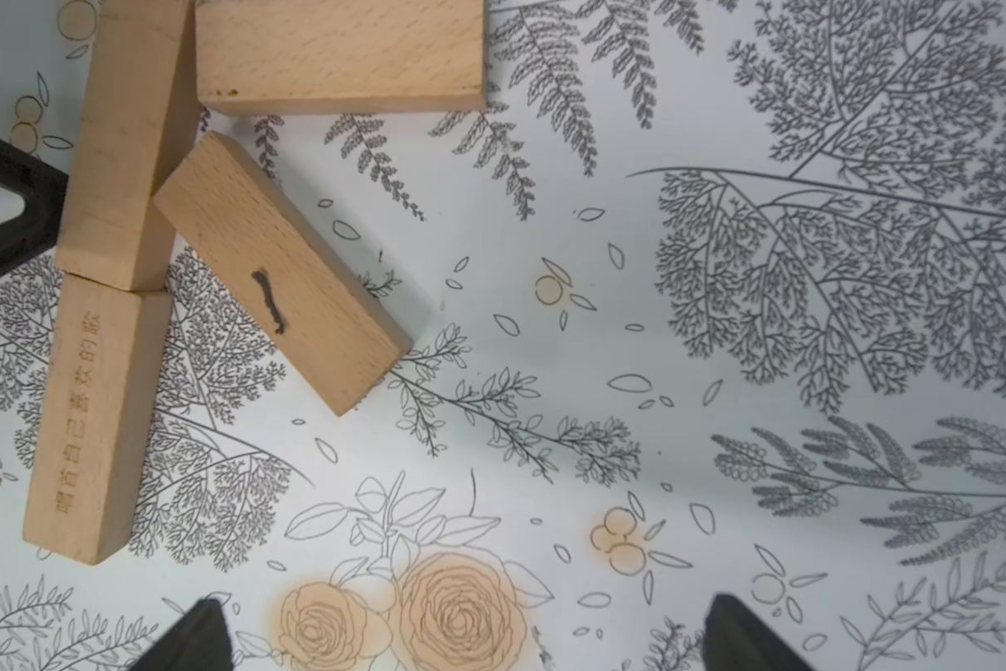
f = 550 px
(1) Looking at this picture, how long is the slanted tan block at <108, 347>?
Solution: About 0.074 metres, I think.
